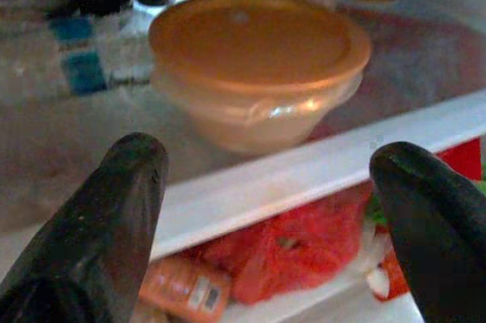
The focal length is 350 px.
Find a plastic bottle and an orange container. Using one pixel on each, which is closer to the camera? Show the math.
Plastic bottle: pixel (64, 57), depth ≈ 23.5 cm
Orange container: pixel (257, 104), depth ≈ 17.4 cm
Compare the depths: 17.4 < 23.5
Closer to the camera: orange container
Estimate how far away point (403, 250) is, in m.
0.084
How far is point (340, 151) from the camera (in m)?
0.205
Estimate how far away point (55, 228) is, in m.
0.061
